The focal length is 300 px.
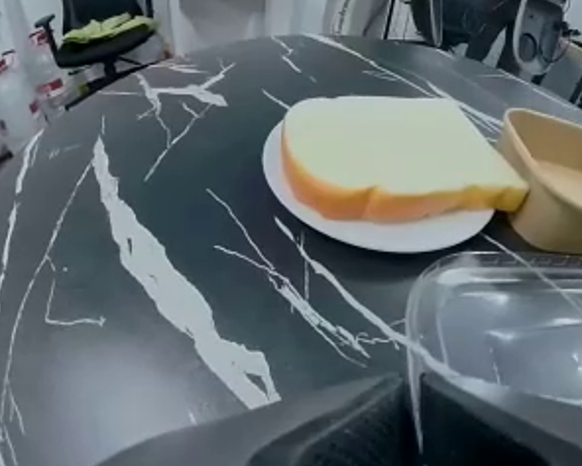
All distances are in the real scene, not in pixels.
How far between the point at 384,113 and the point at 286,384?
16.6 cm

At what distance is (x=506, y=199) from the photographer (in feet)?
0.45

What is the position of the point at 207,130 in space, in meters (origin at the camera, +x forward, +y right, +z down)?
(0.225, -0.064, -0.074)

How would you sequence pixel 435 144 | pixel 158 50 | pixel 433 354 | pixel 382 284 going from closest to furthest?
1. pixel 433 354
2. pixel 382 284
3. pixel 435 144
4. pixel 158 50

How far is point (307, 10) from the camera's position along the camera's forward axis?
215.5 cm

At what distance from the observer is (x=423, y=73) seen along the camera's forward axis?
31.3 centimetres

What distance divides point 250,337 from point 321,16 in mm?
2793

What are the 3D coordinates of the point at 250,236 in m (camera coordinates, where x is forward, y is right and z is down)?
(0.160, -0.021, 0.002)

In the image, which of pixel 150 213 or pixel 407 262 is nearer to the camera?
pixel 407 262

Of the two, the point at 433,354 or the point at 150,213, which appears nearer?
the point at 433,354

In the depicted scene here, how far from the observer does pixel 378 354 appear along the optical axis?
116mm

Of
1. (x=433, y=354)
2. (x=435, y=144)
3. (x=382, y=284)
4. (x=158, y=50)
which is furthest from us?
(x=158, y=50)

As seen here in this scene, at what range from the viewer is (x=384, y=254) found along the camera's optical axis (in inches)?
5.82

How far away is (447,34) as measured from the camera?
7.101 ft

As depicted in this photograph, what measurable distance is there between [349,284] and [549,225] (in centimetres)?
12.4

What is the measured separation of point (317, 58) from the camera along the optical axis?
1.075 ft

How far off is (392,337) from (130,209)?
0.522ft

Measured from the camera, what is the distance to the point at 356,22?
47.60 inches

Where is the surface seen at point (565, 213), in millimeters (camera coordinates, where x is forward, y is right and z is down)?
(115, 147, -12)

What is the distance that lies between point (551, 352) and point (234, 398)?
14.3cm

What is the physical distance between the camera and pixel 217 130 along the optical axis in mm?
225

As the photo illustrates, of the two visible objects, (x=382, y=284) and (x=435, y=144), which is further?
(x=435, y=144)

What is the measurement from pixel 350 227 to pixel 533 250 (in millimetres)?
118
